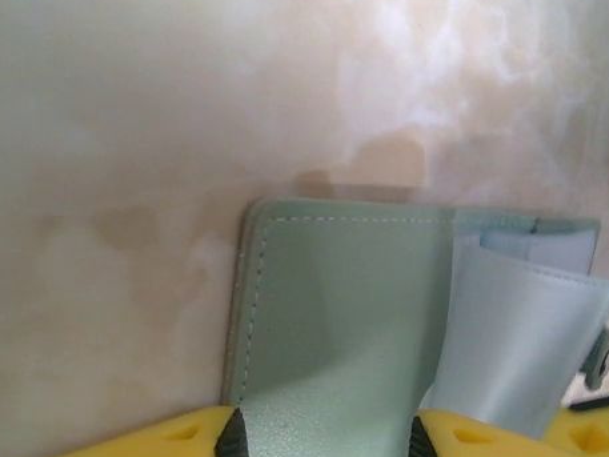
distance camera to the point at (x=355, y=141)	104 millimetres
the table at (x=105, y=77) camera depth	70 millimetres
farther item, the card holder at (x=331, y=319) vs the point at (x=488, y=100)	the point at (x=488, y=100)
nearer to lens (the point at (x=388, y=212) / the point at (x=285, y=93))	the point at (x=285, y=93)
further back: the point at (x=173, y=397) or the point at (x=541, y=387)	the point at (x=541, y=387)
